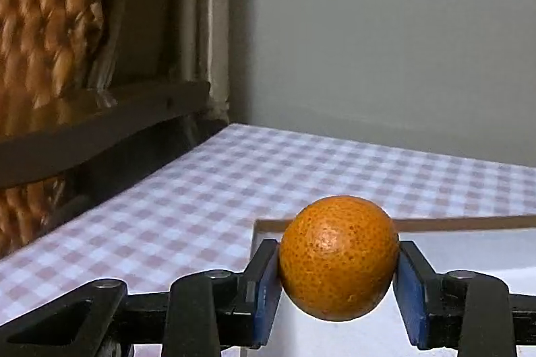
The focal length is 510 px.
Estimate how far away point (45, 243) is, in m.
0.346
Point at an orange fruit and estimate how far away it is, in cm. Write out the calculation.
Pixel: (340, 248)
Edges: (338, 196), (338, 320)
Size in pixels = 320 - 196 = 124 px
Real size: about 3.5 cm
Depth = focal length * real size / size in pixels = 510 * 3.5 / 124 = 14.4 cm
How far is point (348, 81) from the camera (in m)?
0.680
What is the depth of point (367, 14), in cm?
64.9
